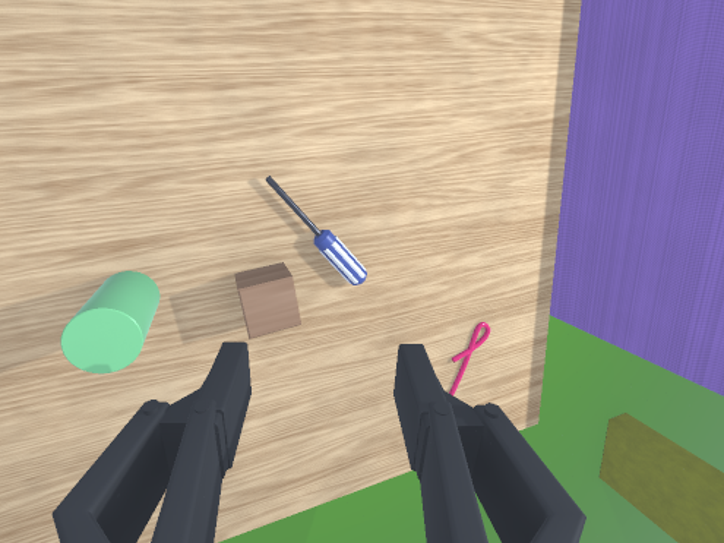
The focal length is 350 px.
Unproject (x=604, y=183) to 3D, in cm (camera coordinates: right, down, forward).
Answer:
(37.5, -14.0, 58.5)

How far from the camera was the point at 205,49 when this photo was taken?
20.6cm

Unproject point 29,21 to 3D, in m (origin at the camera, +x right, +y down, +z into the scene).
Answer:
(-0.186, -0.139, 0.169)

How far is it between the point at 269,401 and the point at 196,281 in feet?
0.409

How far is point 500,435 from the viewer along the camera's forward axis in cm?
10.4

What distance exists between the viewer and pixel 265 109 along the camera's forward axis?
231 millimetres

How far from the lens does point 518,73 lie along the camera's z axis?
0.302 metres

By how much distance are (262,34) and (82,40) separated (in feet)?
0.347

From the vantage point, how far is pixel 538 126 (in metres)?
0.327

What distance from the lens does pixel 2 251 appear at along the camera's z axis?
0.195 meters

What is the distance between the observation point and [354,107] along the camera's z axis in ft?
0.839

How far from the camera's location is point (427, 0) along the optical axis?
9.98 inches
